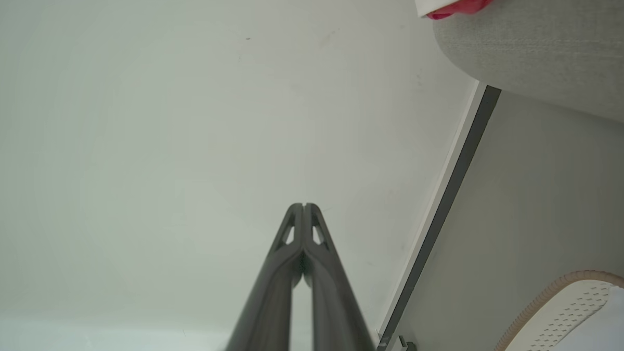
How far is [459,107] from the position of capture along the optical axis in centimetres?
62.8

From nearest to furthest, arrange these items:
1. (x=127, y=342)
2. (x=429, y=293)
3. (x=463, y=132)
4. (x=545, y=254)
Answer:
(x=545, y=254) < (x=463, y=132) < (x=429, y=293) < (x=127, y=342)

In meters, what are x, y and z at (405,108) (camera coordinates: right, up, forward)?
(0.222, 0.158, 0.618)

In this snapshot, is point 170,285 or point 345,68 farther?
point 170,285

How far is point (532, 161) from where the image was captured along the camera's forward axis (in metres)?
0.520

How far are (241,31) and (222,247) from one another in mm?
578

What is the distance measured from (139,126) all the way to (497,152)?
844 millimetres

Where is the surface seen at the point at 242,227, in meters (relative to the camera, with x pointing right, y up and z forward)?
(-0.205, -0.153, 0.733)

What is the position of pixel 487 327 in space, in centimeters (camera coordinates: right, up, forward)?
(42.1, -36.3, 57.5)

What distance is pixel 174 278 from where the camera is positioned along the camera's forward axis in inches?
31.72

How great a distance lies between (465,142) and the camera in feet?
2.157

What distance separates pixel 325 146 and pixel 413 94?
23.6 cm

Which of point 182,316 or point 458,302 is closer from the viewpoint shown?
point 458,302

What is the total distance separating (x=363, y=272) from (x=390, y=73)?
0.621 m

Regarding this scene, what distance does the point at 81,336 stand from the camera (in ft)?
2.998

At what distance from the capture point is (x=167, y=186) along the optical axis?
2.159 ft

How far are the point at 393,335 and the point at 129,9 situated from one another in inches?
50.92

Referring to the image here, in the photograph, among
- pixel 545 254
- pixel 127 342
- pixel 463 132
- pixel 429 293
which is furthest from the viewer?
pixel 127 342

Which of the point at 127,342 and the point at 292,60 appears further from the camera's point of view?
the point at 127,342

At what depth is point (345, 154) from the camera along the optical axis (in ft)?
2.161

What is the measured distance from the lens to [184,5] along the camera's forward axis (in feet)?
1.626

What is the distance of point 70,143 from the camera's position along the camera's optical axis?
58.4cm

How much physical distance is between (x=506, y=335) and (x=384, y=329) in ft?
2.304
